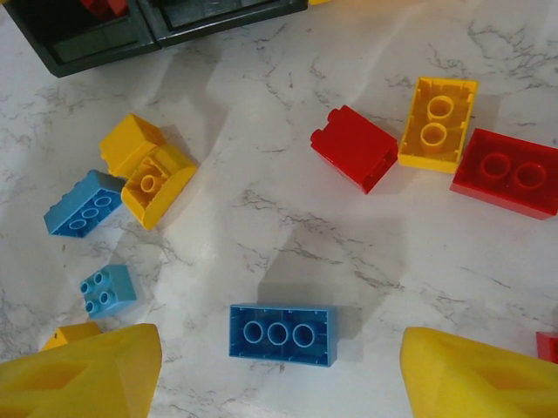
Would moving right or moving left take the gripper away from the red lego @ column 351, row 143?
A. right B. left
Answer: B.
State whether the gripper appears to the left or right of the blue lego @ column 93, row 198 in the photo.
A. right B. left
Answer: A.
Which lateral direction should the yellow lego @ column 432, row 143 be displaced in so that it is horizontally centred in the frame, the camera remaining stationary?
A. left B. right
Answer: A.
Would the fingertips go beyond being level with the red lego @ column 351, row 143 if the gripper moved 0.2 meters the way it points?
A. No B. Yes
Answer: B.
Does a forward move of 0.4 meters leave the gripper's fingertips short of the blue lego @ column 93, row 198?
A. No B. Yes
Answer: A.
